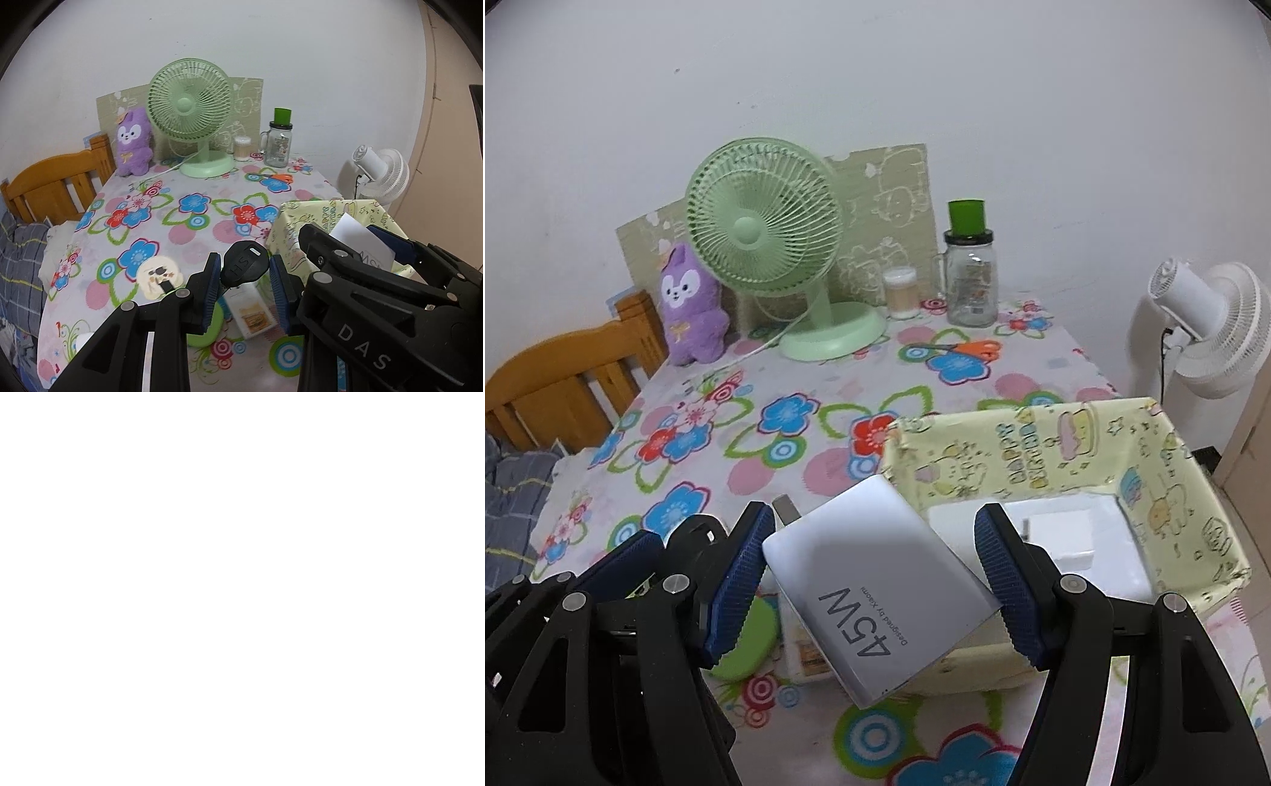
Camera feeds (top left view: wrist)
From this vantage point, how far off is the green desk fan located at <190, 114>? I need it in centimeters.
36.3
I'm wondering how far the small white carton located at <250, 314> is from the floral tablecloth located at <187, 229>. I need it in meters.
0.206
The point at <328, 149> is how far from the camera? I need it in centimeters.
73.9
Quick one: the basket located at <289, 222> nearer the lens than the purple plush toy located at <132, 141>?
yes
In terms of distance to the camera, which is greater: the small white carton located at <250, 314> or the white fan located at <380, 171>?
white fan
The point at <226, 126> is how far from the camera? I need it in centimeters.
60.6
